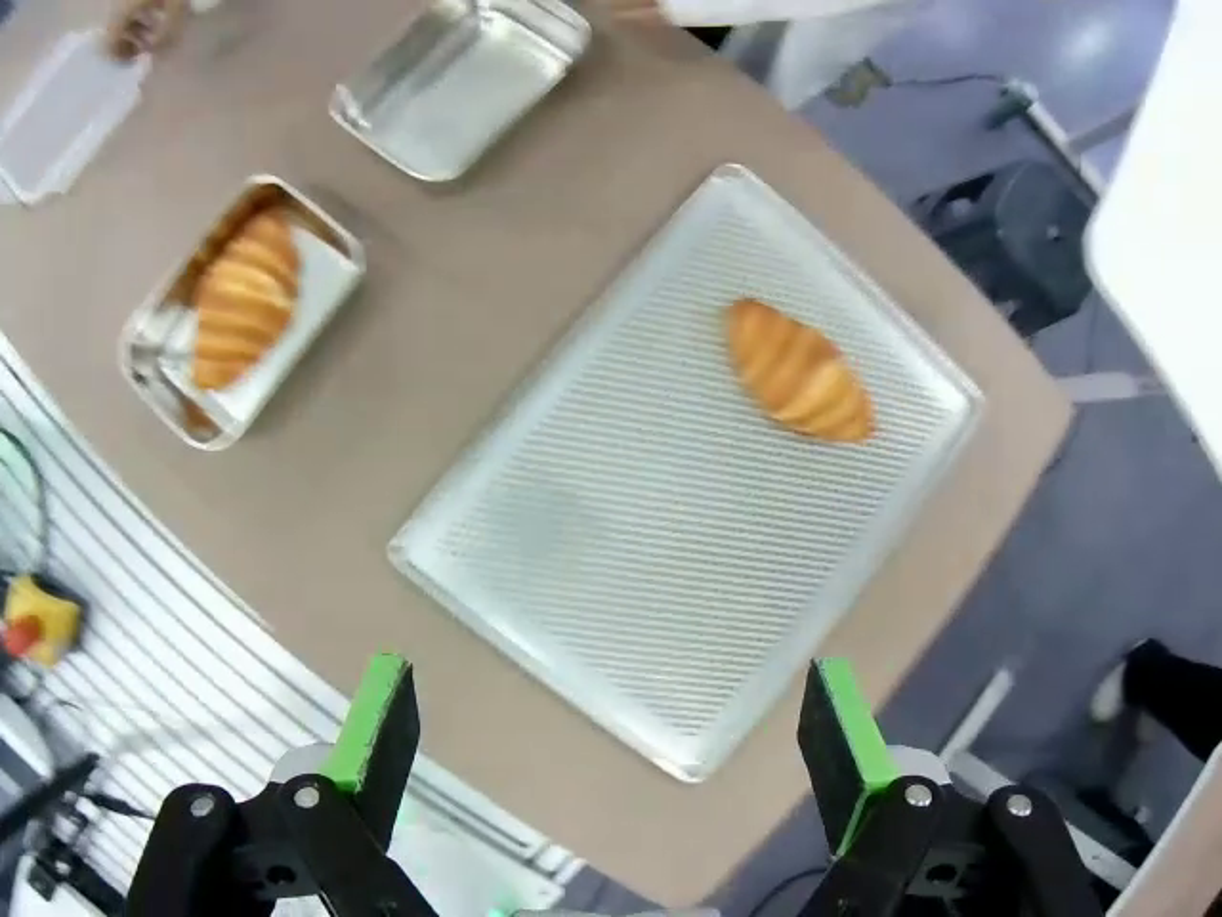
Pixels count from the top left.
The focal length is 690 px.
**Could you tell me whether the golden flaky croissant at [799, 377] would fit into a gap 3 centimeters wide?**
no

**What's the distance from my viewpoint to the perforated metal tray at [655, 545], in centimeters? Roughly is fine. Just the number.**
52

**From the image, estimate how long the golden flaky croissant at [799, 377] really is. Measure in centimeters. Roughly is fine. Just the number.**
14

